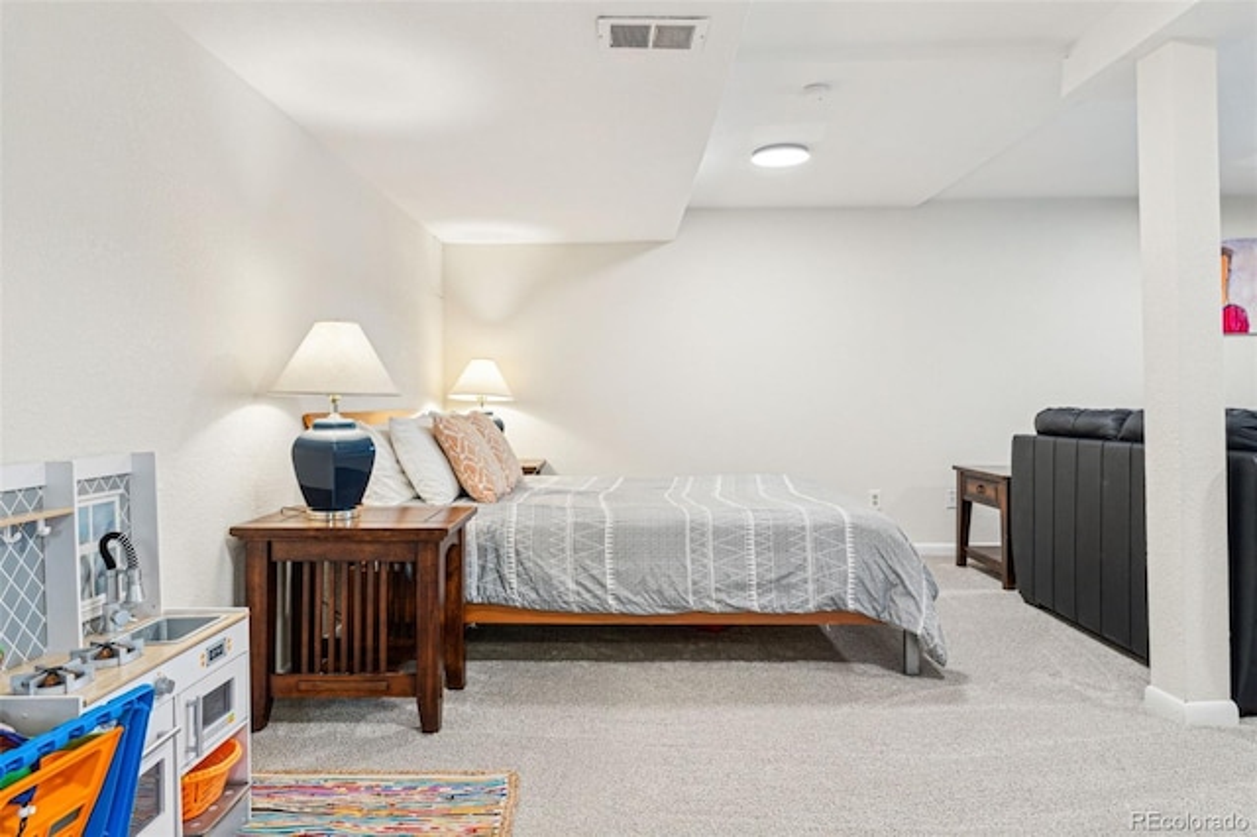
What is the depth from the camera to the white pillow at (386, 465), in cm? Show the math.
Edges: (384, 429), (384, 505)
Real size across the view ≈ 31.9 cm
Size in the image = 505 − 429 = 76 px
Focal length ≈ 770 px
Distance from the camera = focal length × real size ÷ size in the image = 770 × 31.9 ÷ 76 = 323.2 cm
